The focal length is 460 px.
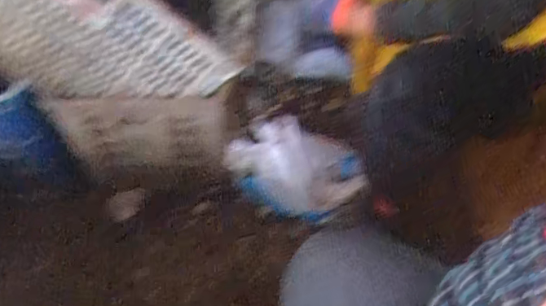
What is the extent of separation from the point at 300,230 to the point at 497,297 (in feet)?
1.955

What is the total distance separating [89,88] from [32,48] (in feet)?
0.362

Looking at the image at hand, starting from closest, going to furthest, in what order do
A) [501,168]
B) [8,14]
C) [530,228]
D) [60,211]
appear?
[530,228] < [8,14] < [501,168] < [60,211]

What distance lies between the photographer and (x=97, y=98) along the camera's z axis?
85.3cm

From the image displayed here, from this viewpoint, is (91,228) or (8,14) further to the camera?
(91,228)

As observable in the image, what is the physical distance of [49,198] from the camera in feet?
3.311

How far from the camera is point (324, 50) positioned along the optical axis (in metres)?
1.071

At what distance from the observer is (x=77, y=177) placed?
96.9 centimetres

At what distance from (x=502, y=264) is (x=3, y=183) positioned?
0.969 metres

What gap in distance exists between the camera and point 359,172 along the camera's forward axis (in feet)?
2.945

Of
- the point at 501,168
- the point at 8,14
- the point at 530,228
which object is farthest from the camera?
the point at 501,168

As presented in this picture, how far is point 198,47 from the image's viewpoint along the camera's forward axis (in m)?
0.770

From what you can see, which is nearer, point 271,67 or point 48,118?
point 48,118

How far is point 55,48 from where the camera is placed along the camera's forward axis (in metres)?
0.757

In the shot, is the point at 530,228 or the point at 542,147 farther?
the point at 542,147

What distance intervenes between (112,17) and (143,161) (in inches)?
13.54

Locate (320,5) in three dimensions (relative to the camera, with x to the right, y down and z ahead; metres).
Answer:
(0.106, -0.329, 1.031)

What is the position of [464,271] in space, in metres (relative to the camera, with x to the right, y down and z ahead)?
(0.158, 0.098, 0.384)

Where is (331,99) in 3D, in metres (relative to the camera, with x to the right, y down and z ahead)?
(0.125, -0.115, 0.998)

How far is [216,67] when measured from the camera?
32.44 inches

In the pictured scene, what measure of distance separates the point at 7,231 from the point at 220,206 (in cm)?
50.1

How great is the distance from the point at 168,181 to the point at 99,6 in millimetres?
416

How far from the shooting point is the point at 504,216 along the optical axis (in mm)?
914
